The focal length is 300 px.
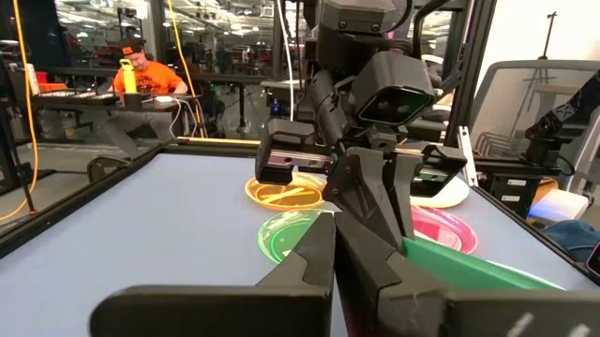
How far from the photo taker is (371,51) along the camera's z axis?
0.267m

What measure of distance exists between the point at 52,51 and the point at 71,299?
356.5 centimetres

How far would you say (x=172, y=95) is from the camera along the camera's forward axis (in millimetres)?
2152

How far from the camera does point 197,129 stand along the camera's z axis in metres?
2.344

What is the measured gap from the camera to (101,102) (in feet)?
6.020

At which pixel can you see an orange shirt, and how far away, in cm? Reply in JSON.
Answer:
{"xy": [141, 70], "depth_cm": 234.9}

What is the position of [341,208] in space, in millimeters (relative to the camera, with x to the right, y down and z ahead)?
(32, 31, 254)

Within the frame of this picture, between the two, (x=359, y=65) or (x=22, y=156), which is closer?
(x=359, y=65)

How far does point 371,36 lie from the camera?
0.260m

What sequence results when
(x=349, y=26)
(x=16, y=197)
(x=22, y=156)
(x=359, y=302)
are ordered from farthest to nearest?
(x=22, y=156) > (x=16, y=197) > (x=349, y=26) > (x=359, y=302)

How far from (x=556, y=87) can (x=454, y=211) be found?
68.9 cm

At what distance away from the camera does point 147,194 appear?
53.1cm

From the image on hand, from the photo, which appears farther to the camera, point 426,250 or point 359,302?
point 426,250

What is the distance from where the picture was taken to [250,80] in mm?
3206

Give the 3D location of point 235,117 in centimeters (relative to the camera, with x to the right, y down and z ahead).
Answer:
(-75.1, -60.5, 339.9)

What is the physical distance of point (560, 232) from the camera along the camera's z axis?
0.508m

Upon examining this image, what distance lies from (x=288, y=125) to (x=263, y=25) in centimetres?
334.7

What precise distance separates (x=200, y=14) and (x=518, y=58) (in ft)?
9.773
